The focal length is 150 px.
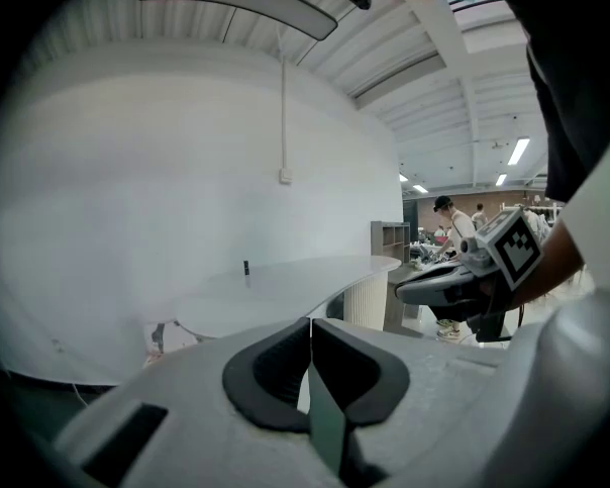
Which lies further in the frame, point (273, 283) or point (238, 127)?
point (238, 127)

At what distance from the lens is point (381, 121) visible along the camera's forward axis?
177.1 centimetres

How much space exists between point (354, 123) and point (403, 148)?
189.0 cm

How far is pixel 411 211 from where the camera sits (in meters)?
2.154

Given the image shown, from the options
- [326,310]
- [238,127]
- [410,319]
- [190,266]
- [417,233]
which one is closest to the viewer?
[190,266]

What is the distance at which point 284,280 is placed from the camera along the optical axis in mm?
648

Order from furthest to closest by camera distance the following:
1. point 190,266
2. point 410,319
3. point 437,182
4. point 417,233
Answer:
point 437,182, point 417,233, point 410,319, point 190,266

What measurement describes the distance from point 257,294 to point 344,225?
3.346ft

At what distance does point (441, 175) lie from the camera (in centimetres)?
332.3

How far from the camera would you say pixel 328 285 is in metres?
0.555

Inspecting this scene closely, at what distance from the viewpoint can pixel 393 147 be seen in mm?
1957

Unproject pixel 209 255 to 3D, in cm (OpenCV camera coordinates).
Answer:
(-51.3, 5.9, 74.8)

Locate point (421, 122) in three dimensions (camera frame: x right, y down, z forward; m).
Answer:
(1.800, -1.915, 1.636)

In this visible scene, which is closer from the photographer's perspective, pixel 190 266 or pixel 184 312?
pixel 184 312

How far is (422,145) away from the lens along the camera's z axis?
225.1cm

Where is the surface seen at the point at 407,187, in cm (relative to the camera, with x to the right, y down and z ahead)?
(346.4, -194.3, 440.5)

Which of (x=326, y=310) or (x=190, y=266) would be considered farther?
(x=326, y=310)

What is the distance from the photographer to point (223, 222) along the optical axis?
78.6cm

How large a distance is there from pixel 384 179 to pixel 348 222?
38.12 inches

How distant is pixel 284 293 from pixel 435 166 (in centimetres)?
471.9

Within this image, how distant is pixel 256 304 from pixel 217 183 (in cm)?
69.6

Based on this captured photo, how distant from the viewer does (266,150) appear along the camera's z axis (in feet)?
2.930

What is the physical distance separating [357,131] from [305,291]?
177.0 centimetres
